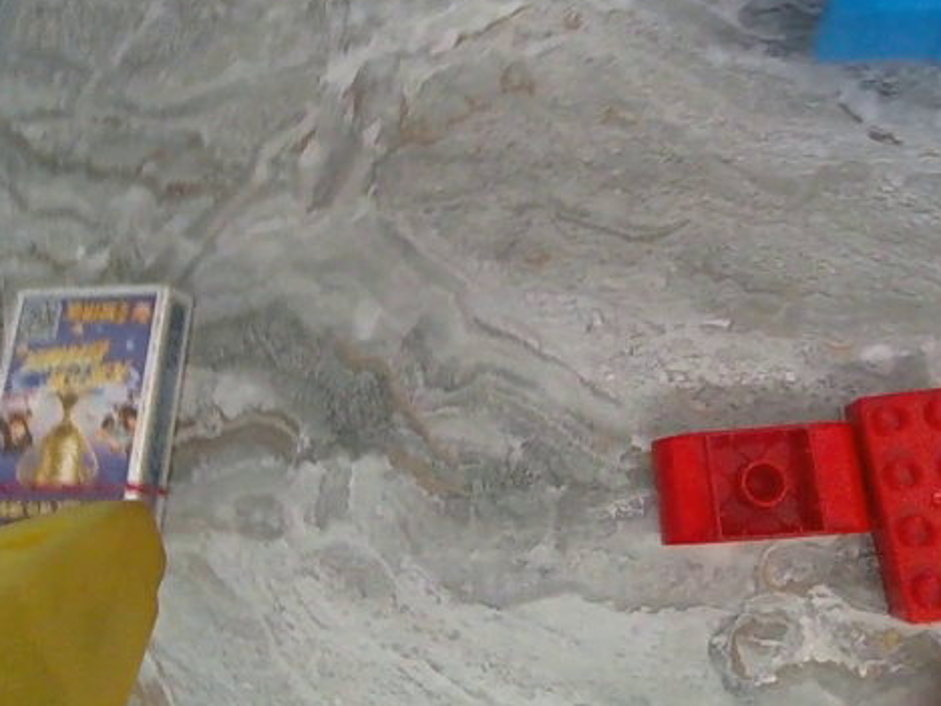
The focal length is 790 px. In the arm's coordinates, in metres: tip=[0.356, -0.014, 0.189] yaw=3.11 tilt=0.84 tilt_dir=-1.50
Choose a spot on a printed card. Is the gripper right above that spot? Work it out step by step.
Printed card: pixel (77, 405)
Going straight down, the gripper lands at: (611, 557)
Gap right in the image ≈ -0.182 m
Gap up in the image ≈ 0.049 m
Image right, in the arm's axes = (cos(yaw), sin(yaw)) = (cos(3.11), sin(3.11)) = (-1.000, 0.032)
Image up, in the arm's axes = (-sin(yaw), cos(yaw)) = (-0.032, -1.000)
Move = gap right · image right + gap up · image up = -0.182 · (-1.000, 0.032) + 0.049 · (-0.032, -1.000) = (0.180, -0.055) m
New position = tip + move = (0.356, -0.014) + (0.180, -0.055) = (0.536, -0.069) m
Distance to move = √(0.180² + (-0.055)²) = 0.188 m
Lined up (within 0.02 m)? 0.188 ≥ 0.02, so no
